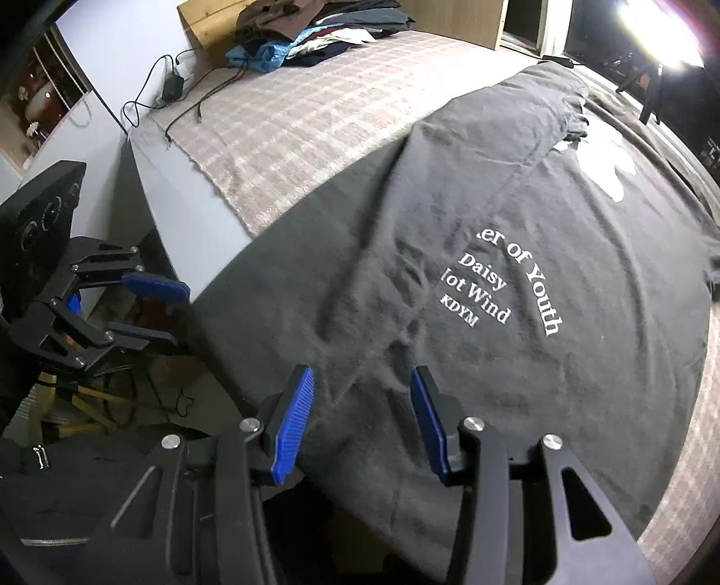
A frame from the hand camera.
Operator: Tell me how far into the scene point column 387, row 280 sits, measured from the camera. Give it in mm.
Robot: 156 mm
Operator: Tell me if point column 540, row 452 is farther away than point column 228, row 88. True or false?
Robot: False
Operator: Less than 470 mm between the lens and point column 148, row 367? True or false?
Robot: False
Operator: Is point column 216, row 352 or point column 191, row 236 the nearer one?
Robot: Point column 216, row 352
